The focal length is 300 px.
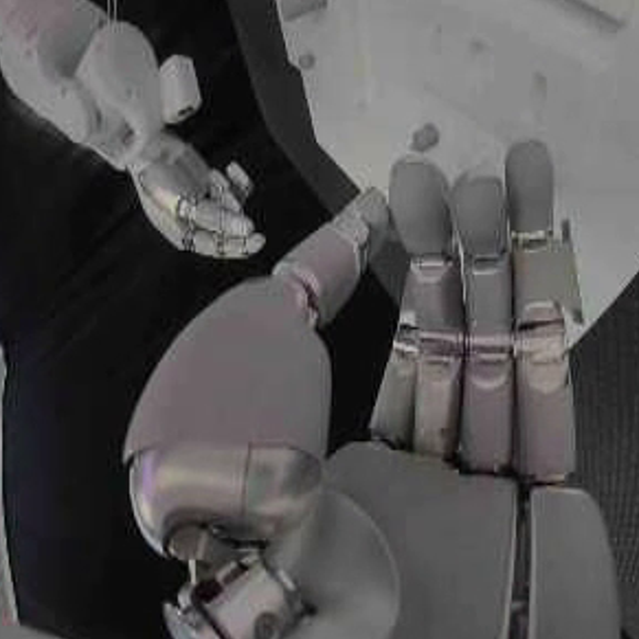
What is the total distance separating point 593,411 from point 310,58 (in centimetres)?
35.1

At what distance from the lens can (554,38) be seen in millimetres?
73

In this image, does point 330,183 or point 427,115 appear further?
point 330,183

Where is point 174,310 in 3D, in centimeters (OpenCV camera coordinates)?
(-50.2, -1.5, 98.2)

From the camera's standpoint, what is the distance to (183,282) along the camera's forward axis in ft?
3.371

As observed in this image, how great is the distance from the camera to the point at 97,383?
37.67 inches

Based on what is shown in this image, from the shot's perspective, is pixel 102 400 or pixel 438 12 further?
pixel 102 400

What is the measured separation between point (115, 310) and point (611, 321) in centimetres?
139.3

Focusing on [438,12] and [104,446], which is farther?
[104,446]

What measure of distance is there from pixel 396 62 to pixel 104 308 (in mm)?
1360

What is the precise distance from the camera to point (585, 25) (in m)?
0.059

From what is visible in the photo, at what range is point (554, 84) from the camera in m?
0.081

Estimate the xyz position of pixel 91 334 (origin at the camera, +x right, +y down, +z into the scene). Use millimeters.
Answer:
(-963, 77, 1074)

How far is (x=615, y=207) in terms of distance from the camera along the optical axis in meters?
0.088

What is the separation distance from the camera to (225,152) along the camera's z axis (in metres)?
1.224

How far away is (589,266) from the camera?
117 millimetres

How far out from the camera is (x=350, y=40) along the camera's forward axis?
7.43 inches

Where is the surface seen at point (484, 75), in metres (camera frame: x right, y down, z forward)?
(0.079, -0.095, 0.111)

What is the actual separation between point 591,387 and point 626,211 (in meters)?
0.119

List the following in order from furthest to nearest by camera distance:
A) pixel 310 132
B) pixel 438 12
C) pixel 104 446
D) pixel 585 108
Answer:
pixel 104 446 > pixel 310 132 > pixel 438 12 > pixel 585 108

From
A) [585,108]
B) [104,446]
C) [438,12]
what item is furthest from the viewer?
[104,446]

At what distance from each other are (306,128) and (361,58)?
25.5 cm

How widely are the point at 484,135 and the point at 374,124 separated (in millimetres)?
129
